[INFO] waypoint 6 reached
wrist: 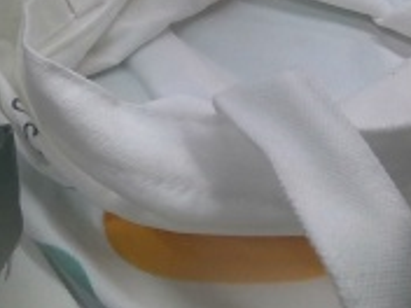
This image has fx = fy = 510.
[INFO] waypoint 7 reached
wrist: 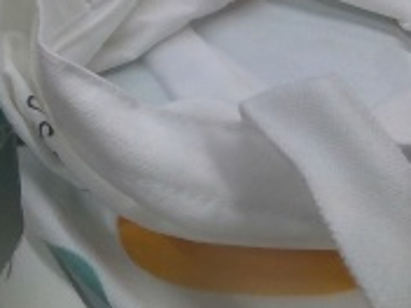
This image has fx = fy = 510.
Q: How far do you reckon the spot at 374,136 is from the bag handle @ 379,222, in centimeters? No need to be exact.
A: 3 centimeters
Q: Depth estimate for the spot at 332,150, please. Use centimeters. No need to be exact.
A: 11 centimeters
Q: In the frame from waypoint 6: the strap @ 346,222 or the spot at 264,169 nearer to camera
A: The strap @ 346,222
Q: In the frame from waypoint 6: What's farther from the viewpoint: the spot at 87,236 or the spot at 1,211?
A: The spot at 87,236
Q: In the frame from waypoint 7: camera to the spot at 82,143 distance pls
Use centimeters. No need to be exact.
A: 15 centimeters
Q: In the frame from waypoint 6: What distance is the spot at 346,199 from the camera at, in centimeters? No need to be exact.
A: 9 centimeters
